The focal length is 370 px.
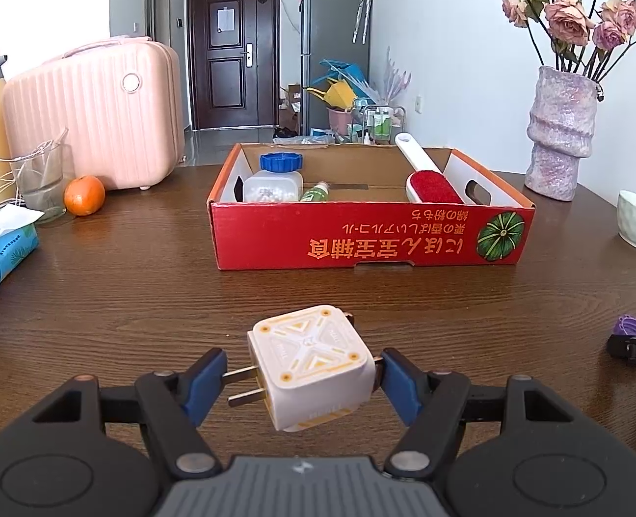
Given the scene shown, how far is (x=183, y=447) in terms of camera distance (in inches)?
2.43

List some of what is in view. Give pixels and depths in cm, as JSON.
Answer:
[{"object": "brown wooden counter", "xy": [110, 302], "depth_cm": 30.0}, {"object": "white-and-orange cube-shaped plug adaptor", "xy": [311, 373], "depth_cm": 12.7}]

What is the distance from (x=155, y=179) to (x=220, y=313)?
1.099 feet

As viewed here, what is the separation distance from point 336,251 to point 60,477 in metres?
0.311

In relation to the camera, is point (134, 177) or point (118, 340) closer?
point (118, 340)

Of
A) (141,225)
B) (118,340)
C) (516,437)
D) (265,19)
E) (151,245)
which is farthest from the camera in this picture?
(265,19)

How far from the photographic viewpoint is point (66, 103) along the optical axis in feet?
1.398

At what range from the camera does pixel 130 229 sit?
42.3 centimetres

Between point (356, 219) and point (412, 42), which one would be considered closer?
point (356, 219)

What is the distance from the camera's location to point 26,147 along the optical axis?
44.2 cm

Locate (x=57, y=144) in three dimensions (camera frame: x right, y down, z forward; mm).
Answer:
(-398, -179, 440)

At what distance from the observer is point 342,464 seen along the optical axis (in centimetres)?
5.8

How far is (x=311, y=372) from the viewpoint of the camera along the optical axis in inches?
4.99

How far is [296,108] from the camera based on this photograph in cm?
363.9

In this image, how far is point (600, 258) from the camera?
0.401m

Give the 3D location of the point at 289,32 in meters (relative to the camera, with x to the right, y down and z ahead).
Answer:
(-0.338, -2.858, 4.008)

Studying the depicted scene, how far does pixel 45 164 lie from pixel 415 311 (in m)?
0.539

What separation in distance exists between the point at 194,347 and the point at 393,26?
2.490 meters
